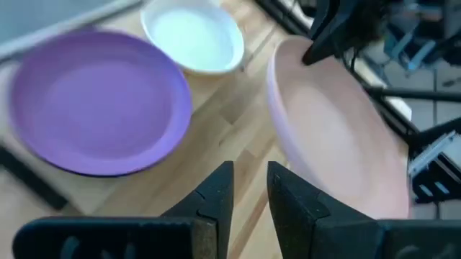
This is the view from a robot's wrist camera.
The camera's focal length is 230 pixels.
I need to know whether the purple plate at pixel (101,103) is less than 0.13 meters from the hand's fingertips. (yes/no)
no
